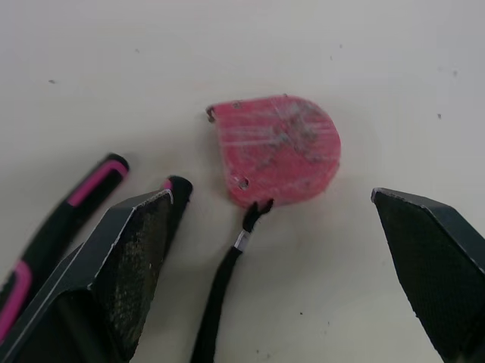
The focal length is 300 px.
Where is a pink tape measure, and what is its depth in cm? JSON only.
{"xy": [280, 141], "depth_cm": 13.7}
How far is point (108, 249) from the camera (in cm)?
6.0
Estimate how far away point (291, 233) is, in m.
0.13
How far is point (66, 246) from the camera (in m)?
0.12
